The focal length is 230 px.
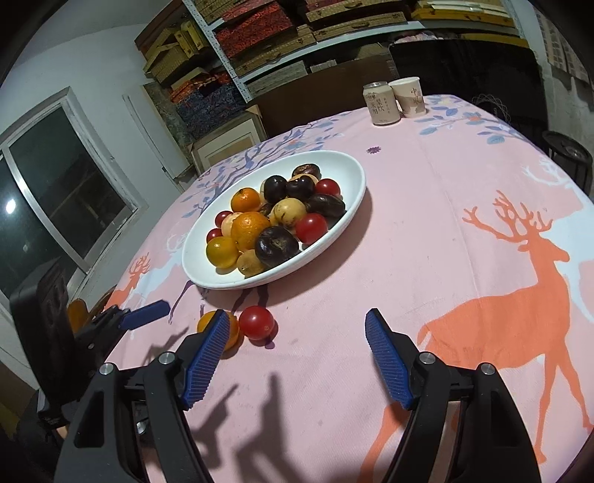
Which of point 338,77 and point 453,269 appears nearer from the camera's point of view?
point 453,269

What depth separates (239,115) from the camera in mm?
1250

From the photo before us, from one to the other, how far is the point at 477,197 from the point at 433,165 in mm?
88

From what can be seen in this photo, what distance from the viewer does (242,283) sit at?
189mm

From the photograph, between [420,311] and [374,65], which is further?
[374,65]

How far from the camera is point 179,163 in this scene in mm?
1468

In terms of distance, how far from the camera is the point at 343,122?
496 millimetres

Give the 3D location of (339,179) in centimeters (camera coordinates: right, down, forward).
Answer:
(5.3, -9.6, 28.5)

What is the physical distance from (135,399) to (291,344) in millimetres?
126

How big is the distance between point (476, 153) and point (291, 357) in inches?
13.02

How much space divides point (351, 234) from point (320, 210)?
4.1cm

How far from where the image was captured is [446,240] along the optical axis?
0.550 feet

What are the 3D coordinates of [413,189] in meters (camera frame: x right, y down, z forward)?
(0.131, -0.073, 0.232)

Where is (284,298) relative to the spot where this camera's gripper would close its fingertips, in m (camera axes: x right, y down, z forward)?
(-0.015, 0.005, 0.078)

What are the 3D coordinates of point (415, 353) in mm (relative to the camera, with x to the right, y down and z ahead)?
(47, 40, 78)

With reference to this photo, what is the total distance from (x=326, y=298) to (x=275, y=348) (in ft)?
0.196

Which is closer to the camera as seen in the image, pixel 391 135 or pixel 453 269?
pixel 453 269

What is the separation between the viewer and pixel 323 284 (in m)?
0.200

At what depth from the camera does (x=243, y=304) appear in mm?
224

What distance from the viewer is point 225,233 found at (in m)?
0.268

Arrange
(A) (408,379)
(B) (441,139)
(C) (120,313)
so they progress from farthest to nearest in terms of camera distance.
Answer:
1. (B) (441,139)
2. (C) (120,313)
3. (A) (408,379)

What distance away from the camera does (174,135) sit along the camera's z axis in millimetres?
1399

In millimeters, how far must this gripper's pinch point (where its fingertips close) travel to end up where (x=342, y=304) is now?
59

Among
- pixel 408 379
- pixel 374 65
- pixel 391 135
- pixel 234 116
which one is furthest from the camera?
pixel 234 116

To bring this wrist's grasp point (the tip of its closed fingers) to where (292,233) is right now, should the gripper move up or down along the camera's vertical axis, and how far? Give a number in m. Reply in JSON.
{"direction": "up", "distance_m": 0.057}

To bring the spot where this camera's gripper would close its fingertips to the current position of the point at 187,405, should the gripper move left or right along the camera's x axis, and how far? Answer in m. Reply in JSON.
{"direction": "left", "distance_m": 0.040}

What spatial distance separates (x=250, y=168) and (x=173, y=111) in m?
1.498
